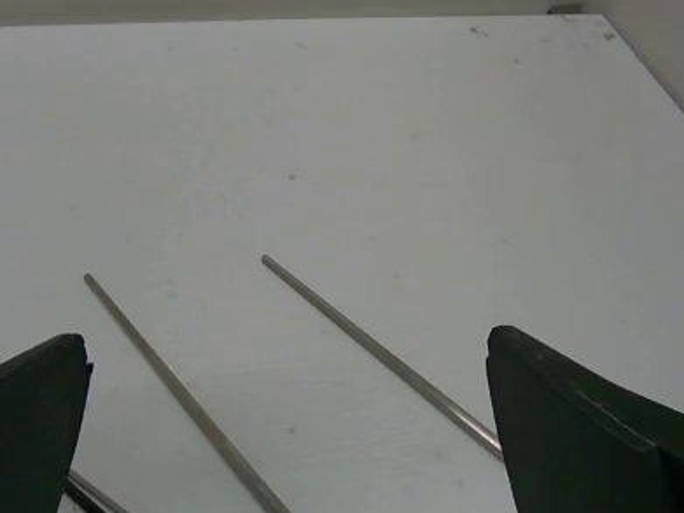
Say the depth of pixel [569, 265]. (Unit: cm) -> 35.7 centimetres, roughly.
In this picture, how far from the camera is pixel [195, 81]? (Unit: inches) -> That's 17.1 inches.
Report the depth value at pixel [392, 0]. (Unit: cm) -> That's 53.4 centimetres.
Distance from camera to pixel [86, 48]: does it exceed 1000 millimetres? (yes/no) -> no
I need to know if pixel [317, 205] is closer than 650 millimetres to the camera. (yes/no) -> yes
